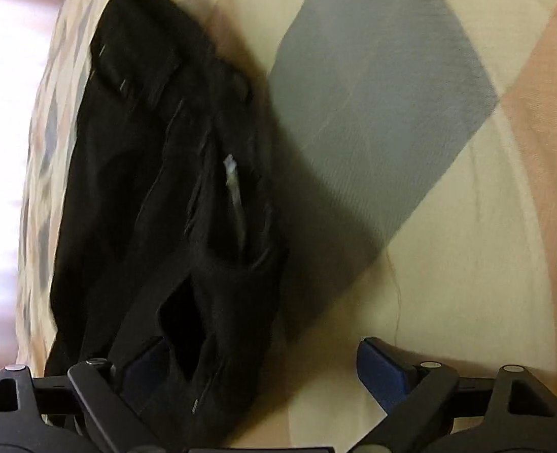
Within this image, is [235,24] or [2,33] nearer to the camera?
[235,24]

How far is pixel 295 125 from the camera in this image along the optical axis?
165mm

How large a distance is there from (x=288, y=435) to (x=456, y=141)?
0.461ft

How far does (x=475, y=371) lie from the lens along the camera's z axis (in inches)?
3.87

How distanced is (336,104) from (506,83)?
0.070 metres

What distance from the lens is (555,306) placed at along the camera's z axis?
82mm

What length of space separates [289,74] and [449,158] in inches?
3.57

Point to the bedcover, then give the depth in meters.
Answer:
(391,82), 0.129 meters

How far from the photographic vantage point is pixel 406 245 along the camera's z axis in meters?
0.122

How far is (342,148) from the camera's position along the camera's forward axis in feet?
0.479

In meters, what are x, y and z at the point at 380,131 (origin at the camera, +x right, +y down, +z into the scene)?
(0.037, -0.035, 0.133)

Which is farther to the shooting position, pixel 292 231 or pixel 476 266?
pixel 292 231

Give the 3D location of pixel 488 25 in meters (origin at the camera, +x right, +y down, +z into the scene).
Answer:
(0.069, -0.068, 0.099)

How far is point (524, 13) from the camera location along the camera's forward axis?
0.291 feet

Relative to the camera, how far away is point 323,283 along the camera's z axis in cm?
14.9

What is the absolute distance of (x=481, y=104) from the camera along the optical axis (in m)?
0.103

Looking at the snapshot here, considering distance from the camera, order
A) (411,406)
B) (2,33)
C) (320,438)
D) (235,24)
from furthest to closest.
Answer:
1. (2,33)
2. (235,24)
3. (320,438)
4. (411,406)
